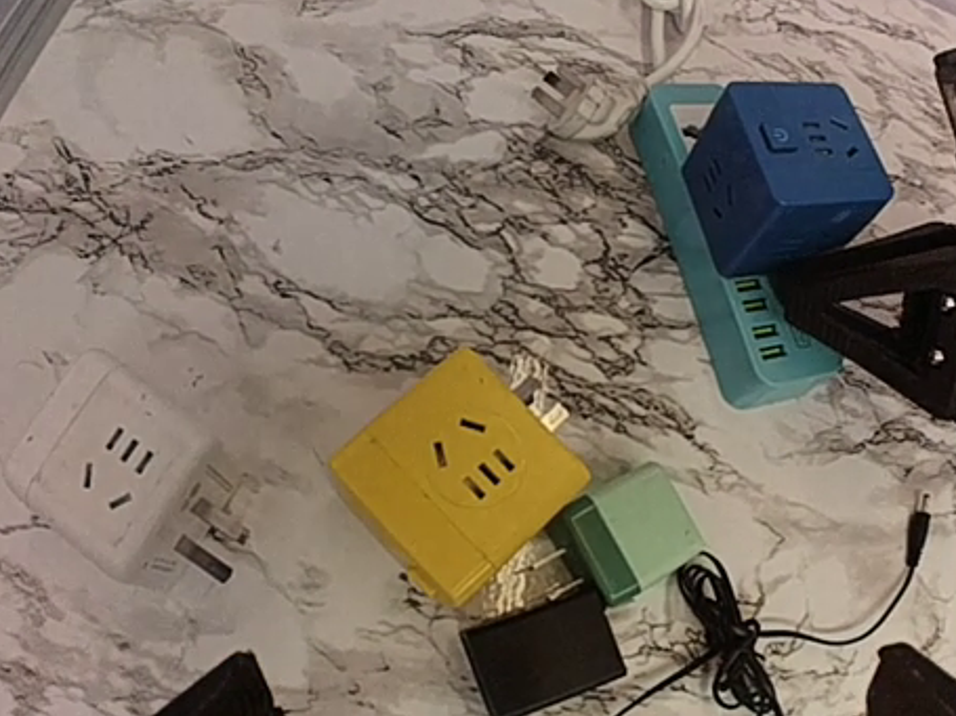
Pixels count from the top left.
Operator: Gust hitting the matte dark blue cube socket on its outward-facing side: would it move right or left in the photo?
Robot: left
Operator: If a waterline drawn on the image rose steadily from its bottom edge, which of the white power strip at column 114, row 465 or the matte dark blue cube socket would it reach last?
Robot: the matte dark blue cube socket
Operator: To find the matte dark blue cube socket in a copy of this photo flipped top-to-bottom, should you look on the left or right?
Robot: right
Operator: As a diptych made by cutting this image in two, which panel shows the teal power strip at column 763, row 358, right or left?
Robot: right
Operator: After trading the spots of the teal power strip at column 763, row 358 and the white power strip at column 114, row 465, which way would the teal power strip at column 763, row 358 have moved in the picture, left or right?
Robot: left
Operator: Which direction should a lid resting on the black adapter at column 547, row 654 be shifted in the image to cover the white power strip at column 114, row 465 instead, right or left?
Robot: left
